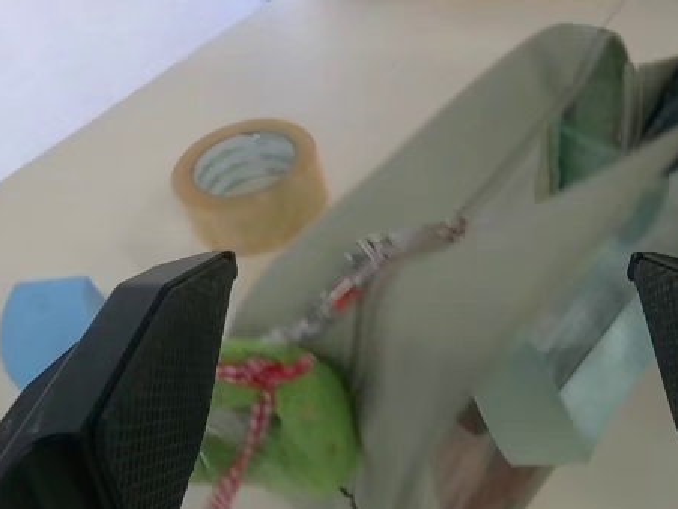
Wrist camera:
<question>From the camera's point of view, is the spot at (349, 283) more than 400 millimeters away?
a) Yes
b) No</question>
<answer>b) No</answer>
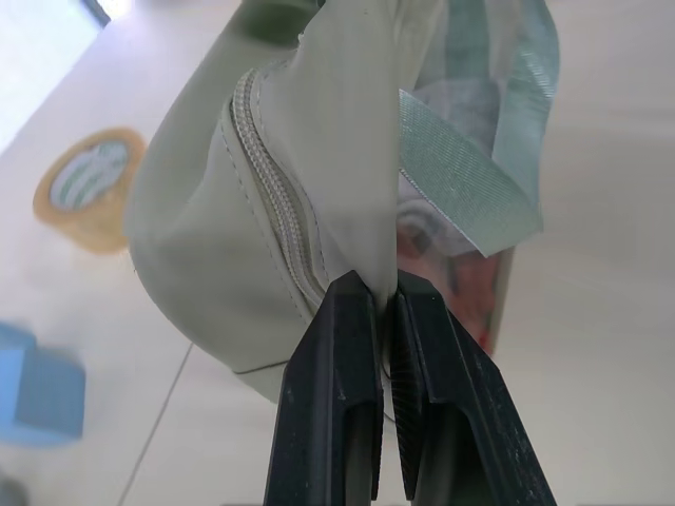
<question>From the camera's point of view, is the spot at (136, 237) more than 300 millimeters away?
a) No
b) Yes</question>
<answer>a) No</answer>
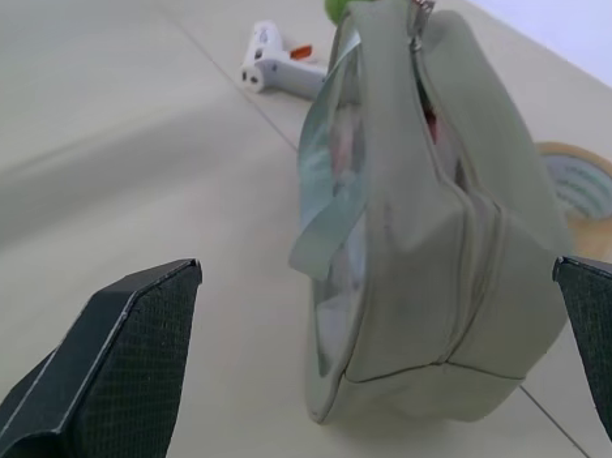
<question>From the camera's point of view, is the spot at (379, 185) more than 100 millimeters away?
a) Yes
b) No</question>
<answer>a) Yes</answer>
